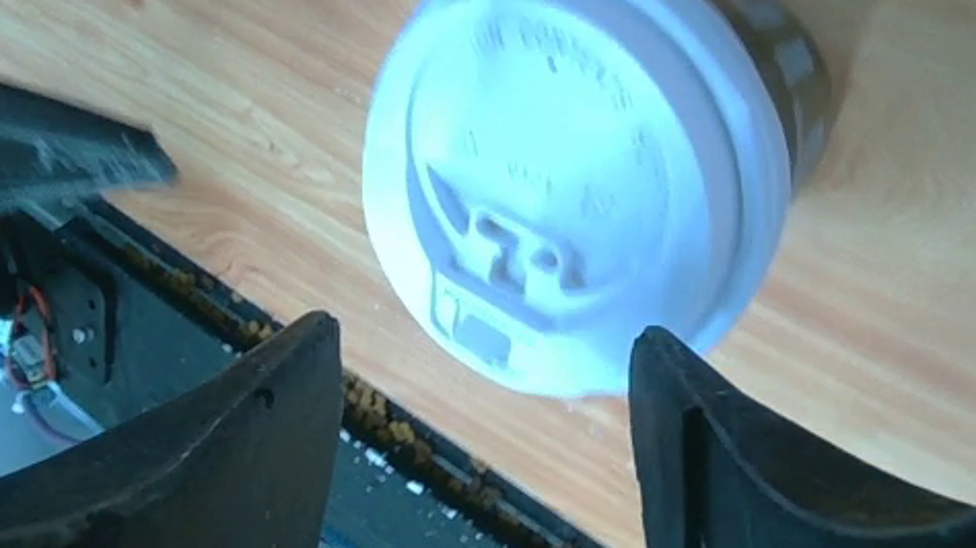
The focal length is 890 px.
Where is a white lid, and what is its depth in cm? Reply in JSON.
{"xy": [573, 139], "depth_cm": 15.6}
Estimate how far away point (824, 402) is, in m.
0.258
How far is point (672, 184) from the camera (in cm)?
14.9
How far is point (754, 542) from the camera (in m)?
0.068
